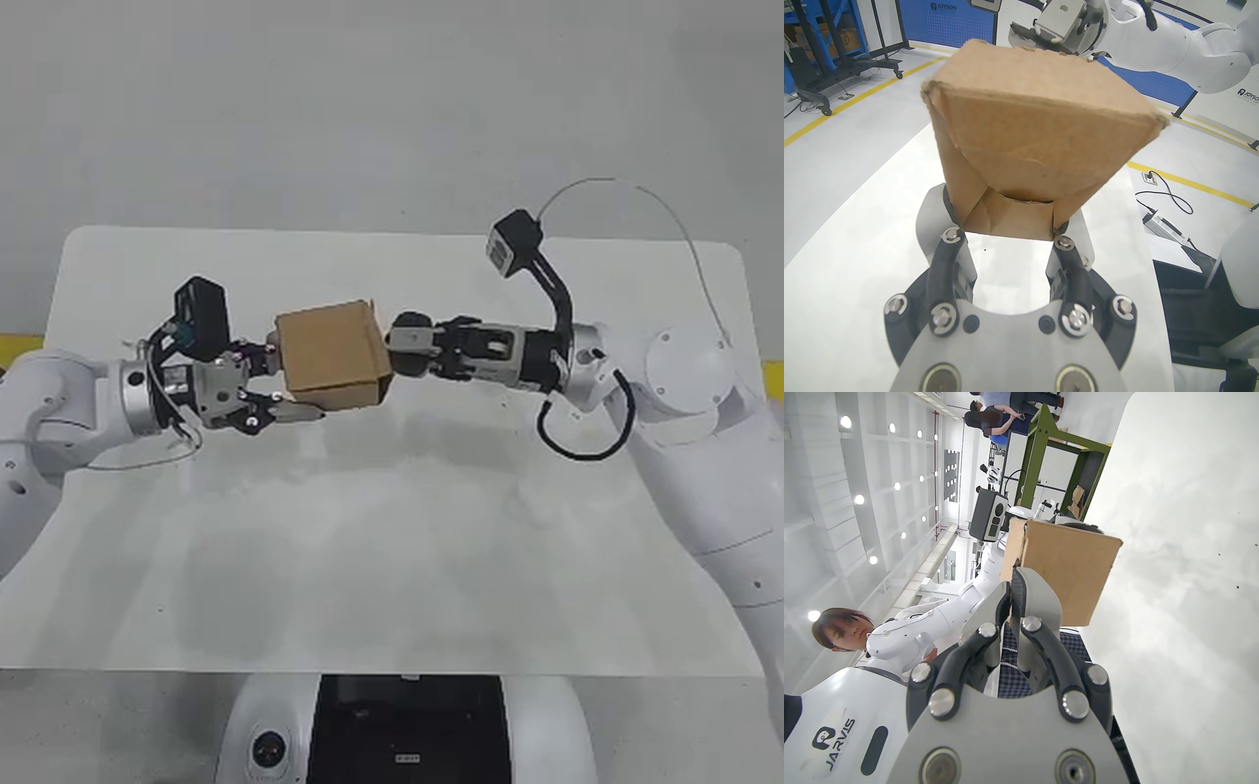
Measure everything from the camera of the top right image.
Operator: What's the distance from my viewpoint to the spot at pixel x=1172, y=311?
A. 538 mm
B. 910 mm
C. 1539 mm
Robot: A
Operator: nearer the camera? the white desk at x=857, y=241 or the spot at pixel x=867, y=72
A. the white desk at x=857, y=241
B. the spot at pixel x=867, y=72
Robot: A
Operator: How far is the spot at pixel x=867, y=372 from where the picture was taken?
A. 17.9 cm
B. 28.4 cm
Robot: A
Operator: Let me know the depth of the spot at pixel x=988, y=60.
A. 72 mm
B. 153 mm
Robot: A
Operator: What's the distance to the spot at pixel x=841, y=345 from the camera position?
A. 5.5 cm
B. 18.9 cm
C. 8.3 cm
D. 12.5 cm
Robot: B
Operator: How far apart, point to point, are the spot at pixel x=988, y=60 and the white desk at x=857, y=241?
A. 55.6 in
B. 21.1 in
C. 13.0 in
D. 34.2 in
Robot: C
